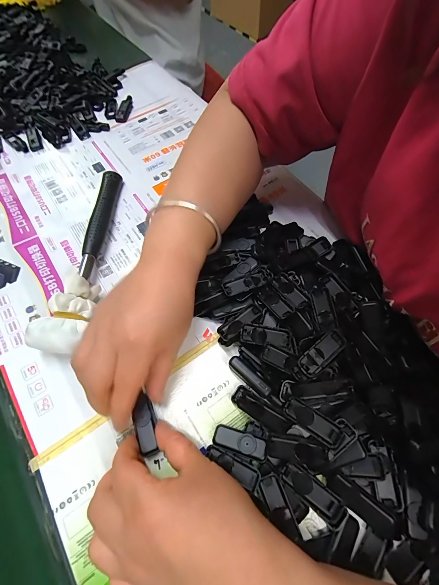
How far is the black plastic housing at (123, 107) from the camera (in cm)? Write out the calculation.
Opposite edges: (130, 96), (118, 122)
Real size ~ 4.7 cm
Size in the image = sqrt((130 - 118)**2 + (122 - 96)**2) = 29 px
Focal length ~ 280 px
Depth = focal length * real size / size in the image = 280 * 4.7 / 29 = 45.4 cm
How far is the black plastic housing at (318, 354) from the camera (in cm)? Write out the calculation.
Opposite edges: (301, 373), (340, 336)
Real size ~ 4.6 cm
Size in the image = sqrt((340 - 301)**2 + (373 - 336)**2) = 54 px
Depth = focal length * real size / size in the image = 280 * 4.6 / 54 = 23.9 cm
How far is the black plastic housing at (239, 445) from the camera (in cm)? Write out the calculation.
Opposite edges: (214, 433), (265, 451)
Real size ~ 4.5 cm
Size in the image = sqrt((265 - 214)**2 + (451 - 433)**2) = 54 px
Depth = focal length * real size / size in the image = 280 * 4.5 / 54 = 23.3 cm
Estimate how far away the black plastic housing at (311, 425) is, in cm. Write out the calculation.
Opposite edges: (286, 403), (340, 441)
Real size ~ 5.4 cm
Size in the image = sqrt((340 - 286)**2 + (441 - 403)**2) = 66 px
Depth = focal length * real size / size in the image = 280 * 5.4 / 66 = 22.9 cm
